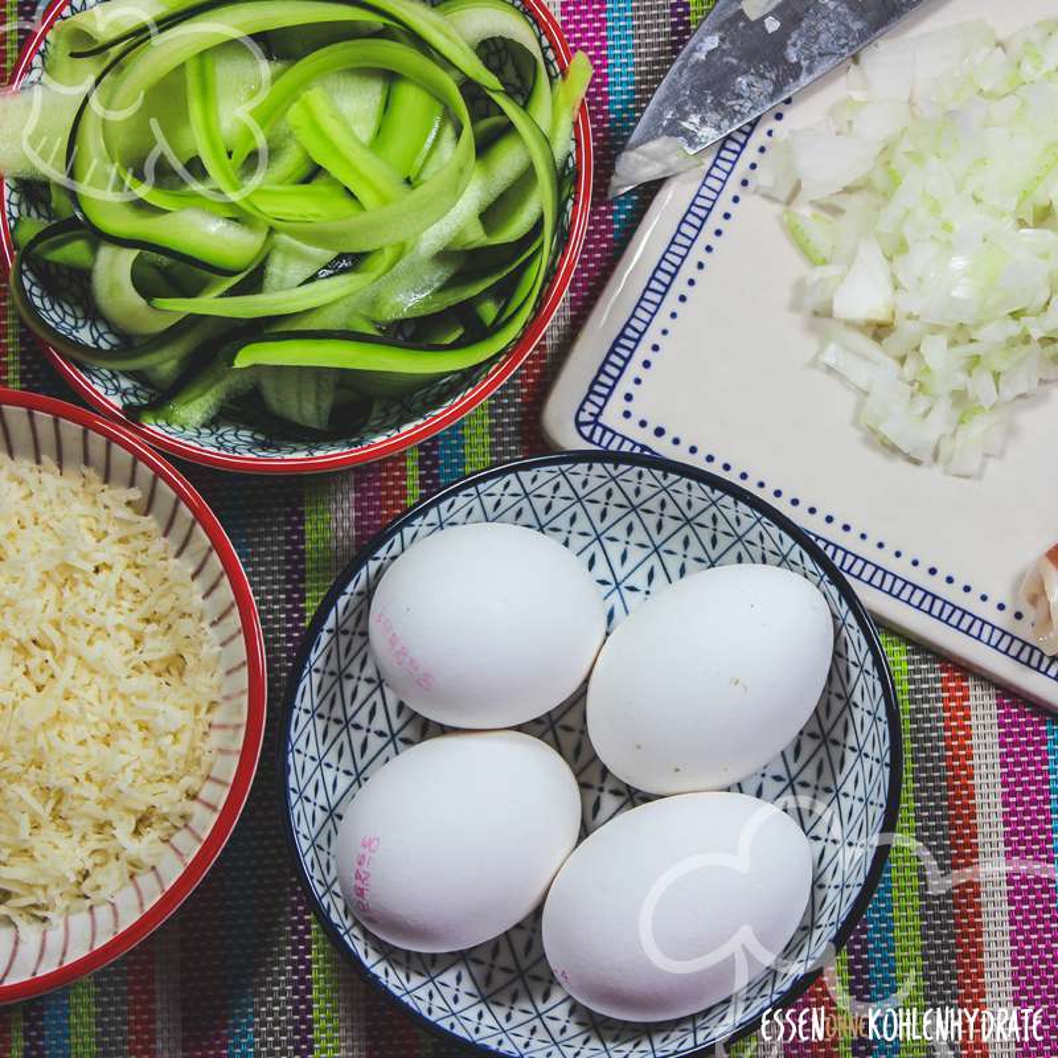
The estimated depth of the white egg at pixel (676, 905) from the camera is 35.5 cm.
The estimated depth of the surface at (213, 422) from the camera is 38.9 cm.
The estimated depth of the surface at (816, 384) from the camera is 41.7 cm.
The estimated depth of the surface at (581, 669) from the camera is 38.0 cm.
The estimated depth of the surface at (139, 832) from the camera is 38.3 cm.
